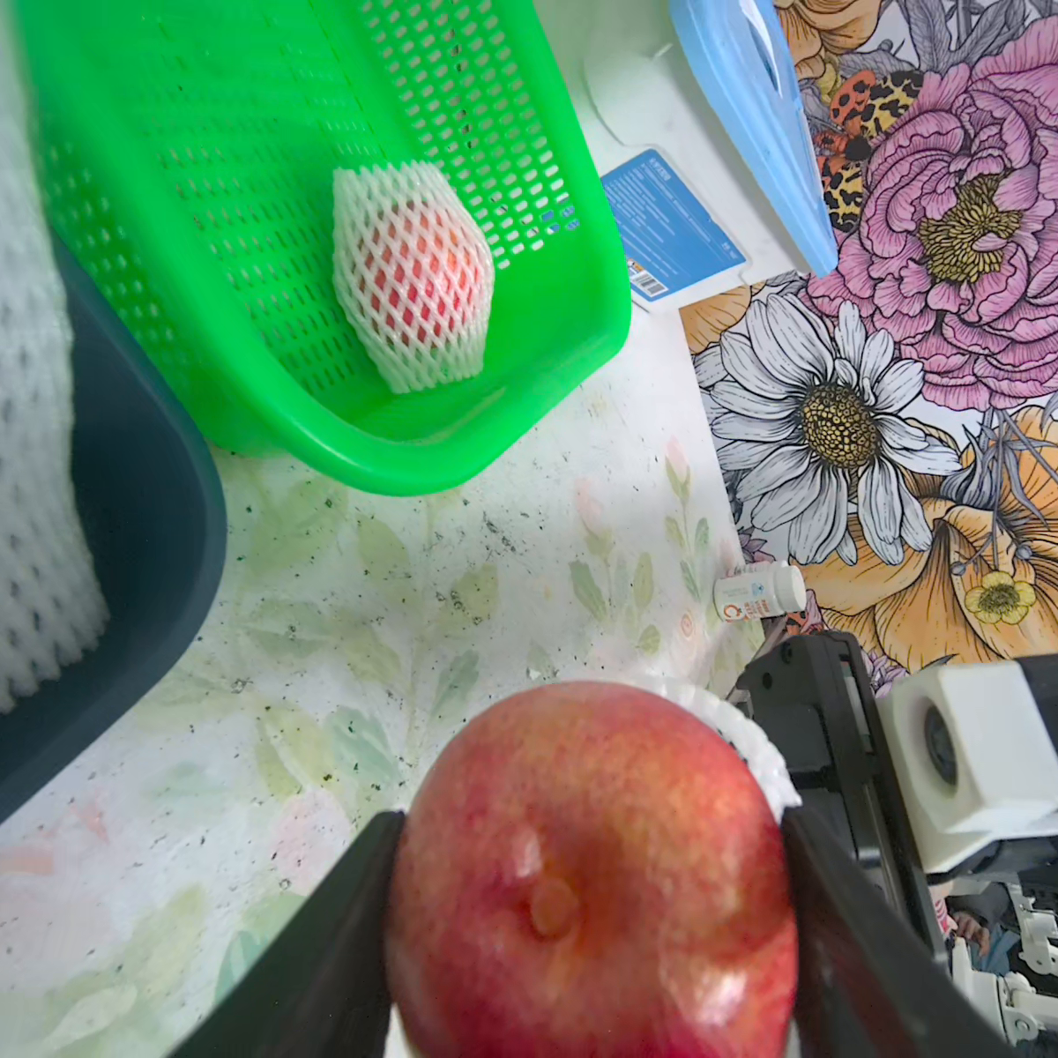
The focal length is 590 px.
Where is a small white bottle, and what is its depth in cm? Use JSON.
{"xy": [761, 589], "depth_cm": 58.0}
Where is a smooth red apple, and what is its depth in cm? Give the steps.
Position in the image: (591, 905)
Edges: (394, 870), (786, 870)
Size in the image = 786 − 394 = 392 px
Real size ≈ 5.5 cm
Distance from the camera = focal length × real size ÷ size in the image = 590 × 5.5 ÷ 392 = 8.3 cm
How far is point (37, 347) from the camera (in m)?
0.125
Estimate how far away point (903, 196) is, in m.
0.644
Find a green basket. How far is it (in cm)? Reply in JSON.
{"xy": [208, 108], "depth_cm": 25.7}
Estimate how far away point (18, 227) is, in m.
0.118
